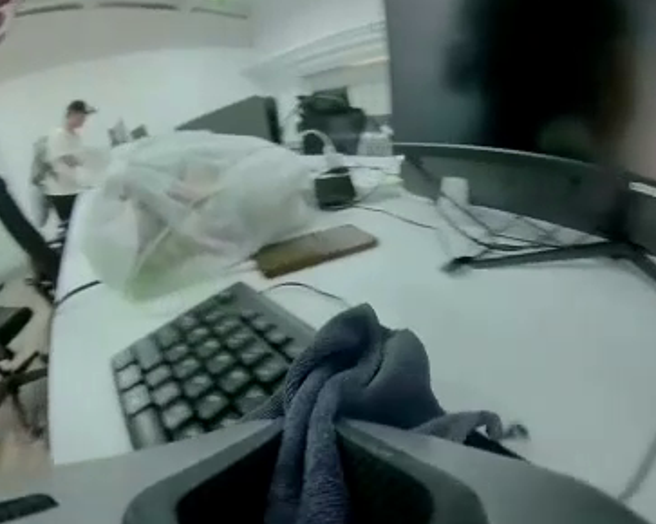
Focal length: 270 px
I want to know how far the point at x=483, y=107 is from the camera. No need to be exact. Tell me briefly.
The point at x=483, y=107 is at a depth of 10 in.
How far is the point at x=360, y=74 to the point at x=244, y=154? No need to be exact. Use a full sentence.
The actual distance between the point at x=360, y=74 and the point at x=244, y=154 is close to 153 in.
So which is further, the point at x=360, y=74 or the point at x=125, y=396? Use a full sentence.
For the point at x=360, y=74 versus the point at x=125, y=396, the deeper object is the point at x=360, y=74.
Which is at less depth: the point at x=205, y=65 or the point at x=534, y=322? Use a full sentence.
Of the point at x=534, y=322 and the point at x=205, y=65, the one nearer the lens is the point at x=534, y=322.
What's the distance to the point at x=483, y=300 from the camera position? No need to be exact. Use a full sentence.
The point at x=483, y=300 appears at a camera distance of 9 in.
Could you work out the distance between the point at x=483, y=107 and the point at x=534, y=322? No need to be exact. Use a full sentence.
The point at x=483, y=107 and the point at x=534, y=322 are 9 in apart.
